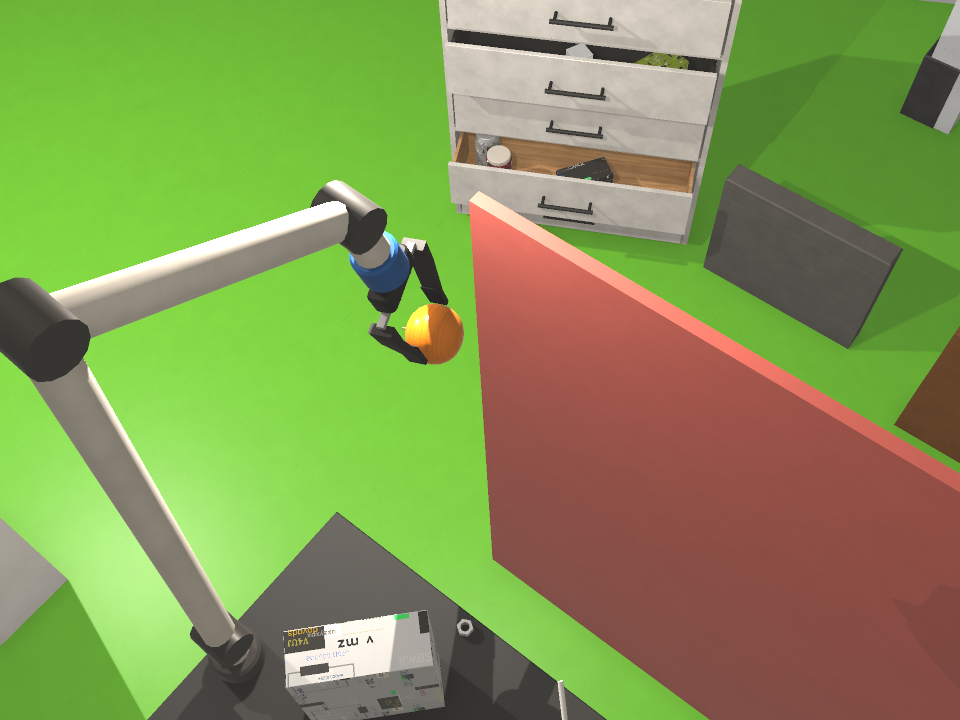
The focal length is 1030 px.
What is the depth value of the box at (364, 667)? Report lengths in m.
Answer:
1.15 metres
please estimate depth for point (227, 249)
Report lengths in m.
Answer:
0.86 metres
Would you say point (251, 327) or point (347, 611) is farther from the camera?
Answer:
point (251, 327)
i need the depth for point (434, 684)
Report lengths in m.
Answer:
1.21 metres
